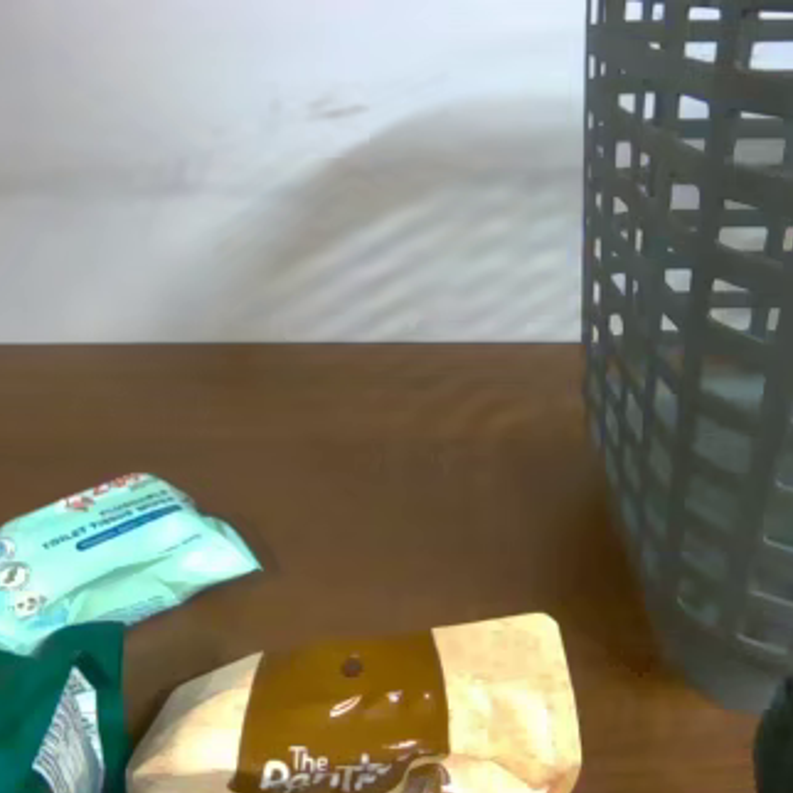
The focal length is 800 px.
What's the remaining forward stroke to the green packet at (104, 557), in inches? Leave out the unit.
8.5

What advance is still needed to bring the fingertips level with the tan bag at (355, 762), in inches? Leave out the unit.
4.2

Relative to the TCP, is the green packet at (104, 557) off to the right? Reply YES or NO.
NO.

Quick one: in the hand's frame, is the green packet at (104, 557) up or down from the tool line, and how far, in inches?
4.8 down

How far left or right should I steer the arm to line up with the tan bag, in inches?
0.2 left

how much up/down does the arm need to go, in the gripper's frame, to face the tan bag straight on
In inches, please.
4.8 down

